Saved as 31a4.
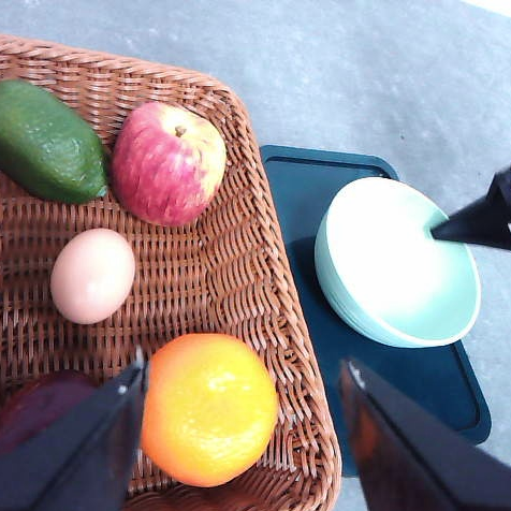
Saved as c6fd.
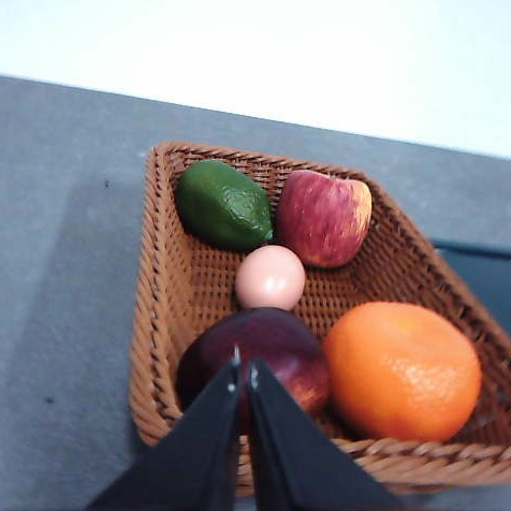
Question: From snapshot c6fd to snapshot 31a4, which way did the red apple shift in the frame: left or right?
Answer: left

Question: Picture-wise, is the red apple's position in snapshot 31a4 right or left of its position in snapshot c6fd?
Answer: left

